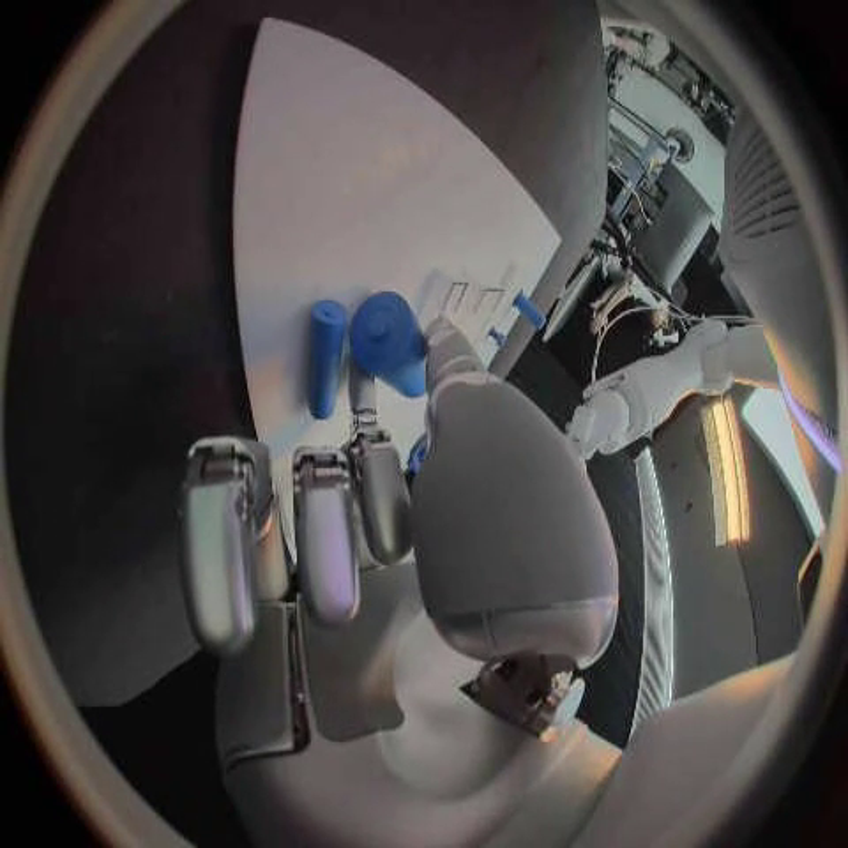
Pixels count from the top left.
Tell me how long the blue cylinder is, end to end.
around 47 mm
